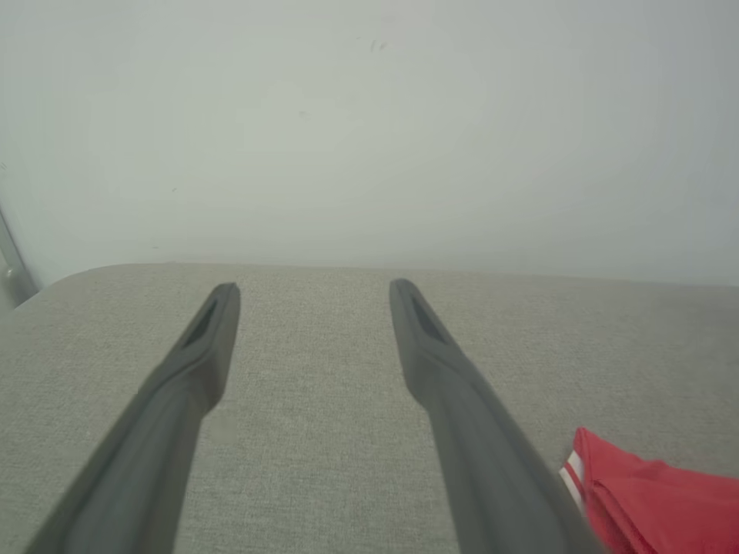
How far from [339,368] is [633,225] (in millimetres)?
580

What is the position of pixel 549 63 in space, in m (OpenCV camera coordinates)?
(0.243, -0.290, 0.517)

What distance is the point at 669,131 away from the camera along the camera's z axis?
0.565 m

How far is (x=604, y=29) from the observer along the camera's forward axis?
1.639ft

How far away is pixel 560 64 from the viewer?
1.700 ft

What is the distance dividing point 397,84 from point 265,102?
19.3 centimetres

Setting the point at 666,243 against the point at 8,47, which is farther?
the point at 666,243

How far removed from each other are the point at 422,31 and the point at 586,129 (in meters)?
0.276

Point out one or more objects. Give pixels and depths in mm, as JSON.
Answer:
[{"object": "plain pale wall", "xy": [381, 138], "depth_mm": 561}, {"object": "garment", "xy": [689, 500], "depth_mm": 218}]

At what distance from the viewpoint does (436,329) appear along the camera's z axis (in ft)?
0.292

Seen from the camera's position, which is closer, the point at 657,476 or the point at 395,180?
the point at 657,476

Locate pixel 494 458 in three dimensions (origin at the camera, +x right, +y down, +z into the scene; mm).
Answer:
(20, 30, 64)

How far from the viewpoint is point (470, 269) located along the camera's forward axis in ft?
2.199

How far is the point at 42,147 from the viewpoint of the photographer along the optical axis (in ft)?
1.837

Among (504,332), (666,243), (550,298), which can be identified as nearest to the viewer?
(504,332)

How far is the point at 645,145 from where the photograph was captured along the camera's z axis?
574 millimetres

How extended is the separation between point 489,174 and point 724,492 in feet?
1.514

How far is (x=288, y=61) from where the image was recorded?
507 millimetres
